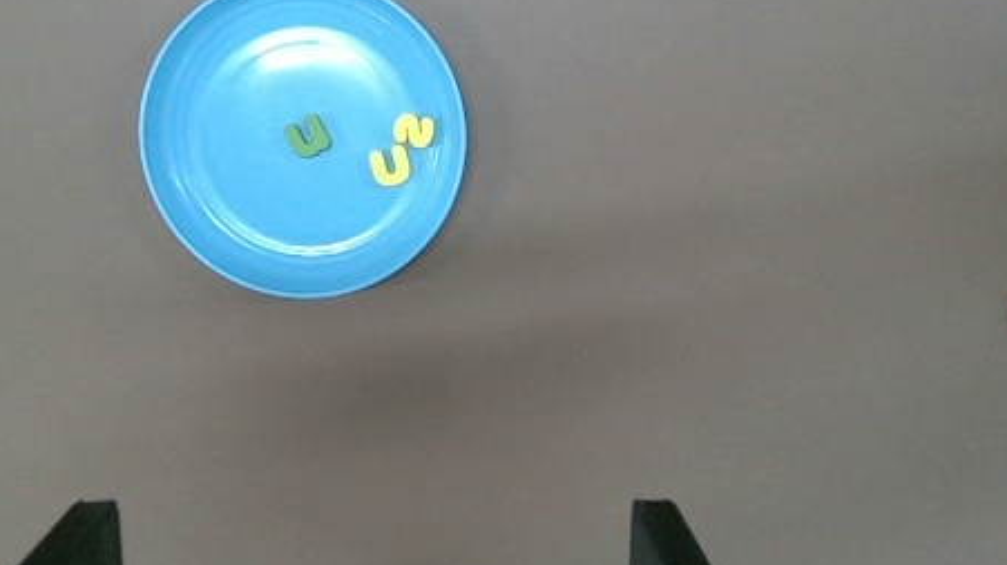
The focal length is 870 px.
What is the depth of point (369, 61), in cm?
53.4
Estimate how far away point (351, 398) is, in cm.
57.3
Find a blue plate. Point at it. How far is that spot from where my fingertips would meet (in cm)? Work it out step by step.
Where the fingertips would meet: at (379, 520), depth ≈ 16.4 cm
Blue plate: at (237, 206), depth ≈ 54.6 cm
Forward = object depth − fingertip depth = 54.6 − 16.4 = 38.2 cm
Right of the fingertips ≈ -11.3 cm
Down from the fingertips ≈ -5.4 cm
Straight-line distance = √(forward² + right² + down²) = √(38.2² + (-11.3)² + (-5.4)²) = 40.2 cm
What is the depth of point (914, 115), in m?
0.547
